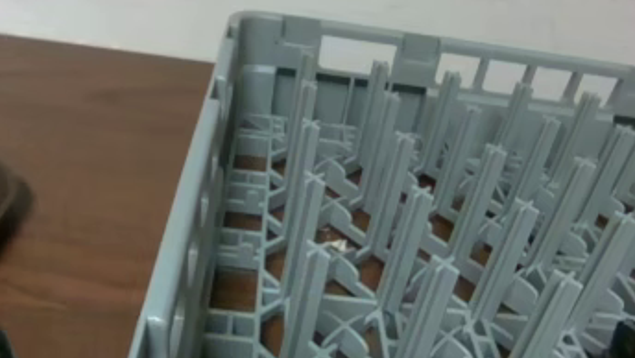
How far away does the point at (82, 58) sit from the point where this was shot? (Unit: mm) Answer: Depth: 561 mm.
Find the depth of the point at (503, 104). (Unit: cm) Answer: Depth: 48 cm.
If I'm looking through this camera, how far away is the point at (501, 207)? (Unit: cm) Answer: It's 44 cm away.
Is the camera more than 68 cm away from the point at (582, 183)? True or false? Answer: false
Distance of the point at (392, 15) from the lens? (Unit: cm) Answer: Approximately 58 cm.
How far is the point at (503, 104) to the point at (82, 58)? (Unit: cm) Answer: The distance is about 39 cm.
